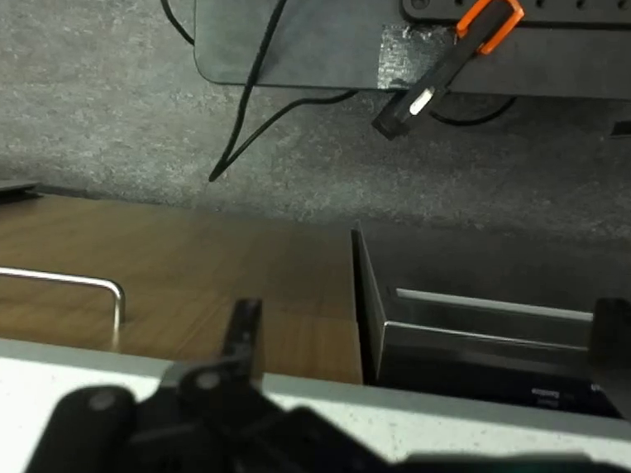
<question>Find the depth of pixel 291,42. Roughly is fine.</question>
<answer>42 centimetres</answer>
<question>Find the depth of pixel 272,173. Roughly is fine.</question>
<answer>124 centimetres</answer>
<question>Depth estimate for pixel 604,89, please. Roughly is fine.</question>
<answer>41 centimetres</answer>
<question>Do you think pixel 97,449 or pixel 82,175 is closer to the camera?</question>
<answer>Pixel 97,449</answer>
<question>Tell which is farther away: pixel 64,27 or pixel 250,319.</question>
<answer>Pixel 64,27</answer>
